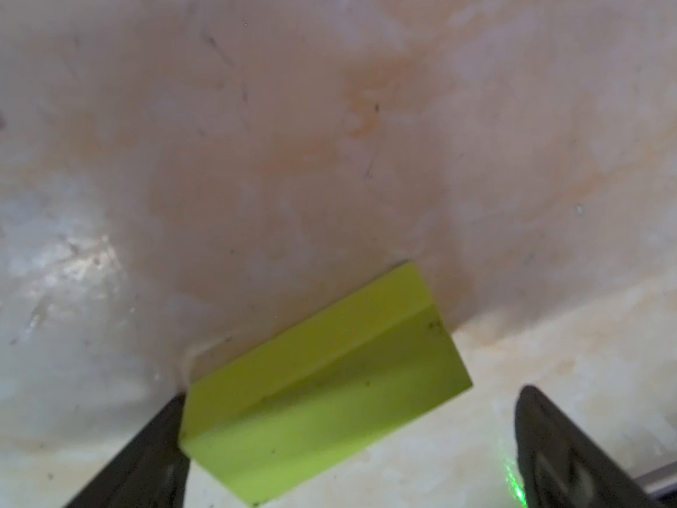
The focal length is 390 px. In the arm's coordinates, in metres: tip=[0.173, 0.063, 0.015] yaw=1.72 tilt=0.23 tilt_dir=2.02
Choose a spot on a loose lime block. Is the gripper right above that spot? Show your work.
Loose lime block: at (324, 400)
Where the gripper would land: (348, 423)
Error right in the picture ≈ -0.007 m
Error up in the picture ≈ 0.010 m
Picture right, in the arm's axes = (cos(yaw), sin(yaw)) = (cos(1.72), sin(1.72)) = (-0.149, 0.989)
Picture up, in the arm's axes = (-sin(yaw), cos(yaw)) = (-0.989, -0.149)
Move = error right × picture right + error up × picture up = -0.007 × (-0.149, 0.989) + 0.010 × (-0.989, -0.149) = (-0.009, -0.008) m
Target = tip + move = (0.173, 0.063) + (-0.009, -0.008) = (0.164, 0.055) m
Distance to move = √((-0.009)² + (-0.008)²) = 0.012 m
Lined up (within 0.02 m)? 0.012 < 0.02, so yes
